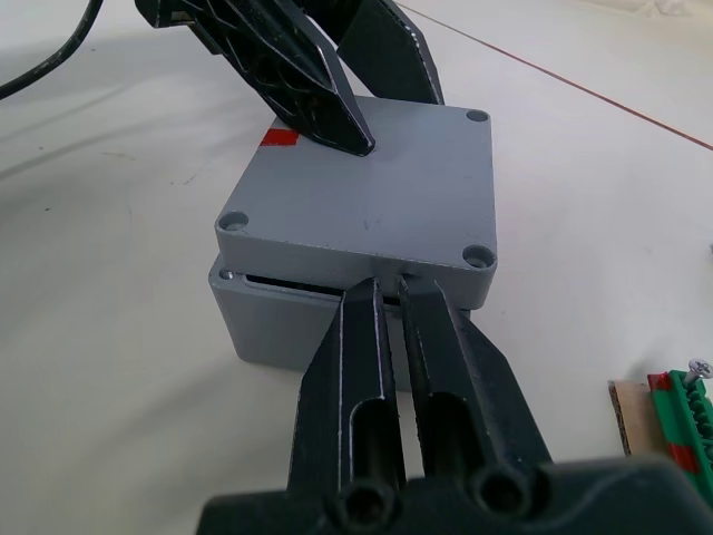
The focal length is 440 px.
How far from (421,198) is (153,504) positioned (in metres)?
0.11

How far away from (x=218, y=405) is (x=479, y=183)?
0.10m

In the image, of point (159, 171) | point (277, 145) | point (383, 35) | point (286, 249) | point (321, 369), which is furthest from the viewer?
point (159, 171)

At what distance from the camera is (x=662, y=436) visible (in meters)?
0.13

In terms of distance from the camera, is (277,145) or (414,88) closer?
(277,145)

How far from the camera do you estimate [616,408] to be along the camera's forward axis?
0.461 feet

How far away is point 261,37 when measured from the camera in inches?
4.57

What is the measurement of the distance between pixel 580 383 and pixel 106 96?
0.891 ft

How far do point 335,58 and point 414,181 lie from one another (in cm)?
4.1

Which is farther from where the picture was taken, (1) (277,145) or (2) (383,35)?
(2) (383,35)

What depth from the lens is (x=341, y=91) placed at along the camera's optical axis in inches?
4.68

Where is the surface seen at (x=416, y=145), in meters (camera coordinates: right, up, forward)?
(0.017, 0.035, 0.128)

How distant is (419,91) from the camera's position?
15.5 centimetres

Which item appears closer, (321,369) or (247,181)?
(321,369)

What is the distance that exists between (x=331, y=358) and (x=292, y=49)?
0.276 ft

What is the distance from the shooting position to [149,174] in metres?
0.20

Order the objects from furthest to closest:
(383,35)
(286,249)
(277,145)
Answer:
(383,35), (277,145), (286,249)

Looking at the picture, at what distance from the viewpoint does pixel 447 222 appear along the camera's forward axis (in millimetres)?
106

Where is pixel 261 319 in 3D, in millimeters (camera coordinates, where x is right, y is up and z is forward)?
(-26, -14, 118)

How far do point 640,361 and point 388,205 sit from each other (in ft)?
0.38

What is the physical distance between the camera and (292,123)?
12.6cm

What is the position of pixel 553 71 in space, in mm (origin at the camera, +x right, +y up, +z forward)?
(143, 142, 315)

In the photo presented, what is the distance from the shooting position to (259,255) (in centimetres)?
10.3
